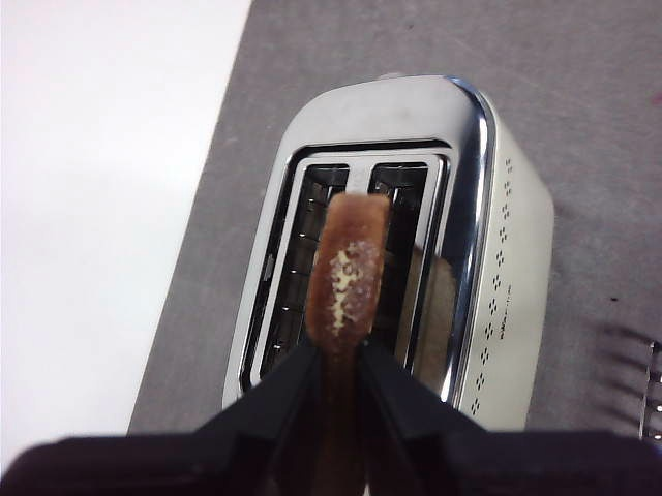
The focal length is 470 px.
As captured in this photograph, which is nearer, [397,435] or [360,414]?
[397,435]

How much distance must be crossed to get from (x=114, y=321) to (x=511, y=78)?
549 millimetres

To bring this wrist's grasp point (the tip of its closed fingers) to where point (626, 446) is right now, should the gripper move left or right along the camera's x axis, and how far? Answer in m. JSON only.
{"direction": "right", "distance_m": 0.034}

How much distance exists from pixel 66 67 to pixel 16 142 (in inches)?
4.02

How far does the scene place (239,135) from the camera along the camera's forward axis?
2.144 ft

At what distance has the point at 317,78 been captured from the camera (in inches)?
23.28

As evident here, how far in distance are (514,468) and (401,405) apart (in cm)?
3.6

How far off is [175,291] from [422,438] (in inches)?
25.20

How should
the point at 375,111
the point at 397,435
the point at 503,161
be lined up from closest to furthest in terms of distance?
the point at 397,435
the point at 503,161
the point at 375,111

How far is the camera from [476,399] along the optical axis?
0.838ft

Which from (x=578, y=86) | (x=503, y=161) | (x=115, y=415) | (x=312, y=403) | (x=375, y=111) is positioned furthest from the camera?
(x=115, y=415)

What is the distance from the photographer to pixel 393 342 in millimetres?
250

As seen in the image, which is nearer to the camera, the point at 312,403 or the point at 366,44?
the point at 312,403

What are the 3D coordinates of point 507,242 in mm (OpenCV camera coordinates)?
(97, -4, 272)

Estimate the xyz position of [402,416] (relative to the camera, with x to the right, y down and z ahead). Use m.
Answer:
(0.011, 0.030, 0.084)

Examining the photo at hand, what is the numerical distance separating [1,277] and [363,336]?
0.543m

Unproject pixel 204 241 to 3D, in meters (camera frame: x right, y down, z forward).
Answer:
(-0.185, -0.010, 0.647)

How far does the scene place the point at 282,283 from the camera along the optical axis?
31.3 centimetres

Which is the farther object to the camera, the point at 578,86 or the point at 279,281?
the point at 578,86

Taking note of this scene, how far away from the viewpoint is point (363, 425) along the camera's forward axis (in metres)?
0.111

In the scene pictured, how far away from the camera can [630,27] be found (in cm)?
39.1

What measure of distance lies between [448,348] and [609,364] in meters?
0.187

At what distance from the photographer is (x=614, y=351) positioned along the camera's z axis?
13.66 inches

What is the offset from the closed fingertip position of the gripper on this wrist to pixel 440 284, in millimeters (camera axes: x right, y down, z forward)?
(52, -8, 108)

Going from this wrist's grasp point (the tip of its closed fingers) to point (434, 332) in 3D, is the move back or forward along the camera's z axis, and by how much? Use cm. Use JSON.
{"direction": "forward", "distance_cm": 10.5}

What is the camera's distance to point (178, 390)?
24.02 inches

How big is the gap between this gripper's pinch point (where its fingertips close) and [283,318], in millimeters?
186
